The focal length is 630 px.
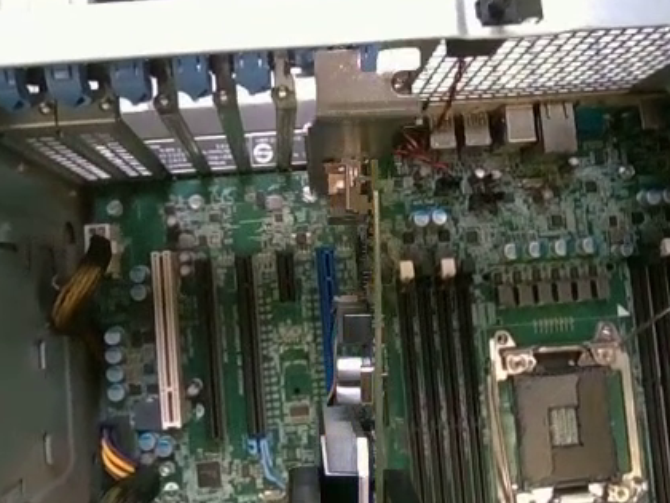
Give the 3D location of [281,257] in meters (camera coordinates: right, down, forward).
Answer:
(-0.027, 0.003, 0.314)

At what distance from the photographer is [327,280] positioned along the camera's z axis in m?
0.316

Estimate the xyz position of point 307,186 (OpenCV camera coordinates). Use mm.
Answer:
(-15, -34, 328)

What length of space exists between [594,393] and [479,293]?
0.078 meters

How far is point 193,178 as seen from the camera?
0.324 metres

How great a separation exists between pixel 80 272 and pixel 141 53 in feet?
0.364

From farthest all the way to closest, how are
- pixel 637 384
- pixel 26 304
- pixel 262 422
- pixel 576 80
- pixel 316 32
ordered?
pixel 637 384 → pixel 262 422 → pixel 576 80 → pixel 26 304 → pixel 316 32

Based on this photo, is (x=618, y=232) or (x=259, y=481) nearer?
(x=259, y=481)

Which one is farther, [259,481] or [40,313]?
[259,481]

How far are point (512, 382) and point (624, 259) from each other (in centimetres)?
8.9

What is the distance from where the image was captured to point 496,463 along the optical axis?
0.323m

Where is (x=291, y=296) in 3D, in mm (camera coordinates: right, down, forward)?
(-22, 22, 312)

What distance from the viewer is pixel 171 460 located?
310 millimetres

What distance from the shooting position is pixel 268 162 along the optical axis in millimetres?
321

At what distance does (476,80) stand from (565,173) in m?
0.094

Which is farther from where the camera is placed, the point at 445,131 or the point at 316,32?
the point at 445,131

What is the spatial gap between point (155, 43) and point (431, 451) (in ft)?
0.780

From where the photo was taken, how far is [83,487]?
28.7cm

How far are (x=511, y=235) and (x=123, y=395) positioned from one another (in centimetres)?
21.5

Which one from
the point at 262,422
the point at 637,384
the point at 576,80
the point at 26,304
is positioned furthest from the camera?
the point at 637,384

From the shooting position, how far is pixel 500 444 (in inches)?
12.71

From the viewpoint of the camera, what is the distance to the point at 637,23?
18.6 centimetres

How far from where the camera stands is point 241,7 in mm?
176
